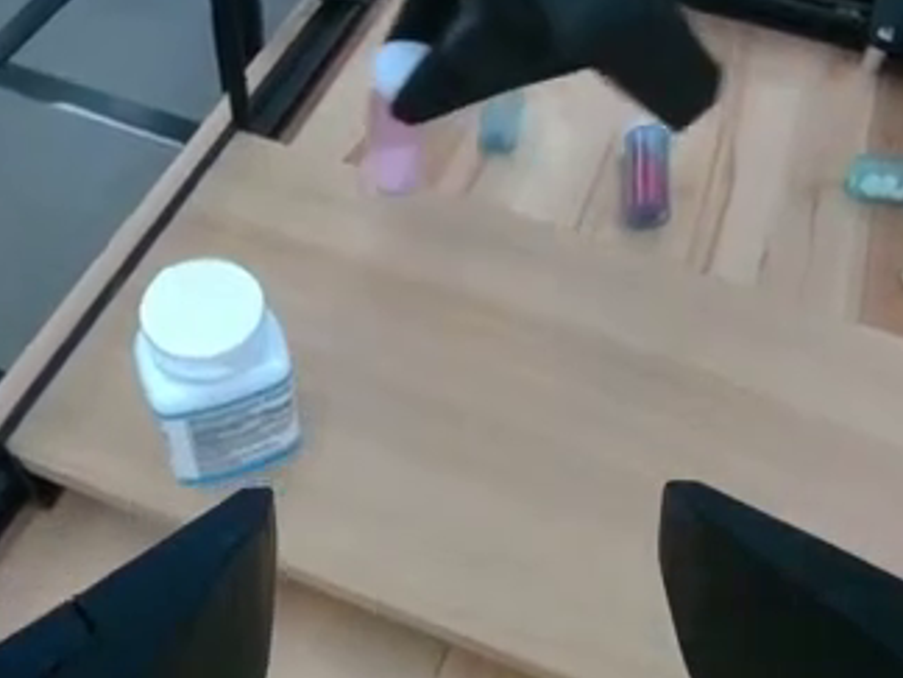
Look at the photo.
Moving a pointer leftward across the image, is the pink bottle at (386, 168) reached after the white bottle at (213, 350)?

no

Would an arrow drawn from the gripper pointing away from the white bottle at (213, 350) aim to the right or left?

right

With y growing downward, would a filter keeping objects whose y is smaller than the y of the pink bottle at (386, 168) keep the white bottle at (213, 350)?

no

